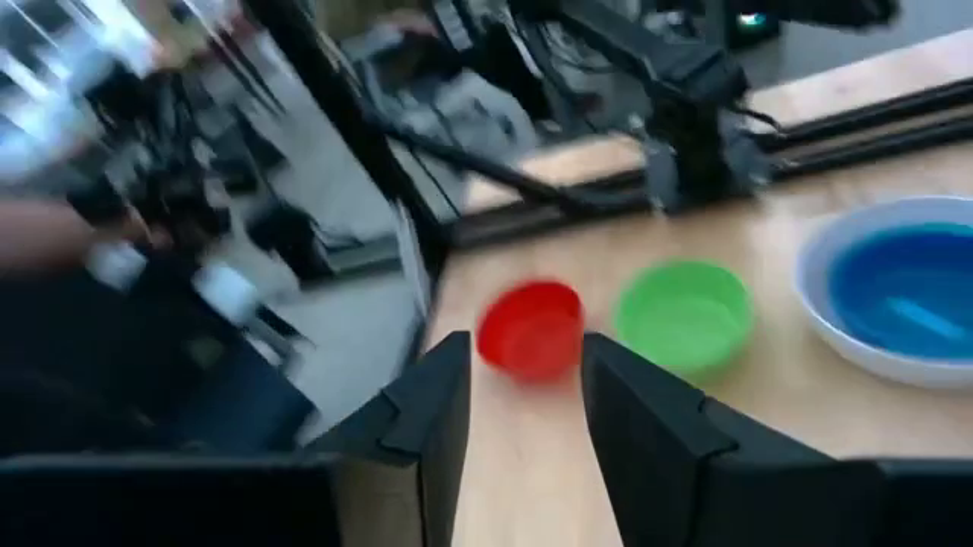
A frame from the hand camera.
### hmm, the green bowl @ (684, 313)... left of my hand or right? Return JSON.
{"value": "right"}

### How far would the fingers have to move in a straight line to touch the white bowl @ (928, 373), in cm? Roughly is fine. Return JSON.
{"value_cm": 37}

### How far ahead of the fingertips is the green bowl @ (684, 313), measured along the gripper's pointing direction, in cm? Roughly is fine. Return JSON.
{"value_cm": 34}

